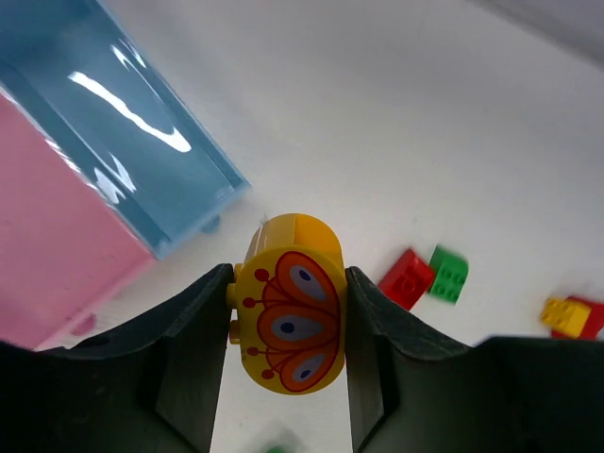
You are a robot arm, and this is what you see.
Tell me how far into the scene pixel (113, 161) sits, measured from the camera. Answer in cm. A rough figure will do. Format: JSON
=> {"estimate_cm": 28}
Find which of pixel (125, 59) and pixel (283, 233) lies farther from the camera. Format: JSON
=> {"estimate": "pixel (125, 59)"}
Please tell me the depth of pixel (218, 51) as seen from the camera. Answer in cm. A rough figure will do. Format: JSON
=> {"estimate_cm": 29}
Need depth of pixel (208, 250) from the camera. Answer in cm. A rough figure will do. Format: JSON
=> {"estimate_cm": 30}
